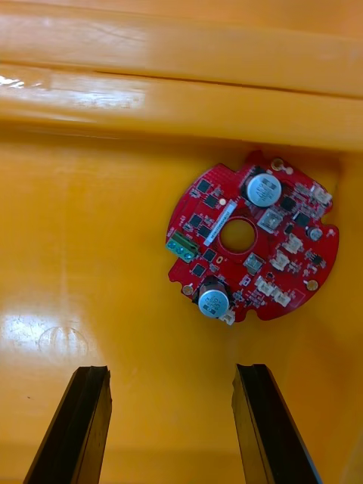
Jaw opening for the round red circuit board at 279,227?
about 9.1 cm
